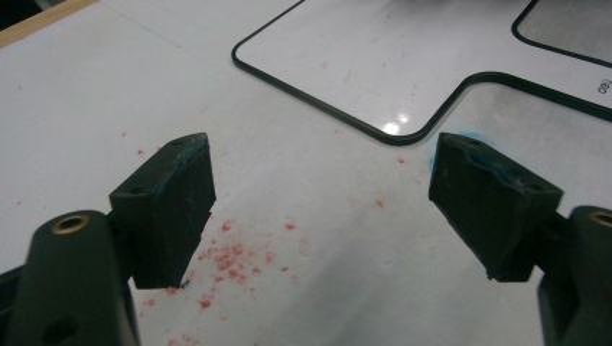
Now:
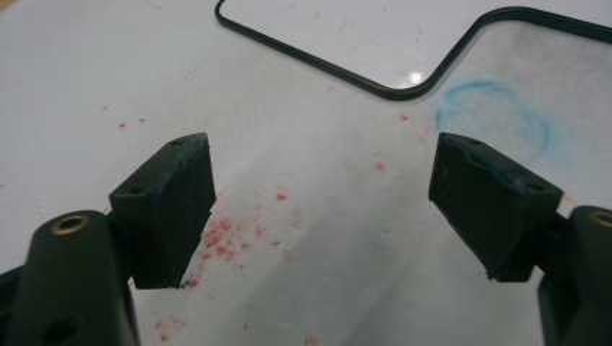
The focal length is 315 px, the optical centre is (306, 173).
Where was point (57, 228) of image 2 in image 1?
on the gripper
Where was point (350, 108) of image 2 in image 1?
[353, 150]
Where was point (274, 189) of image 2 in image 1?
[284, 219]
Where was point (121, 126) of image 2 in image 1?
[140, 152]
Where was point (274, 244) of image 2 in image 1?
[284, 270]
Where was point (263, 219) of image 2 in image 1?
[273, 246]
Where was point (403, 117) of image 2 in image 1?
[400, 160]
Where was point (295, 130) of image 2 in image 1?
[303, 166]
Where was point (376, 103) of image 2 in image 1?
[376, 146]
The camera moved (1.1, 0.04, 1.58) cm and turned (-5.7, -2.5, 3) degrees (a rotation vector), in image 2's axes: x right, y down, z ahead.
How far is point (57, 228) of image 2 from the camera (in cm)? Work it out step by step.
In image 1: it moves with the camera, so can't triangulate
Estimated depth: about 6.9 cm
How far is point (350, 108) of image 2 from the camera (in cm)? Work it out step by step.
In image 1: (353, 150)
Lens distortion: small
Corrected for the turn = (353, 150) rotated by (5.7, 2.5, -3) degrees = (366, 115)
Shift in x = 366 - 350 = 16 px
Pixels from centre = 366 - 306 = 60 px
Depth = (focal length * move right - pixels from centre * move ahead) / shift = (315 * 1.1 - 60 * 1.58) / 16 = (346.5 - 94.8) / 16 = 251.7 / 16 = 15.7 cm
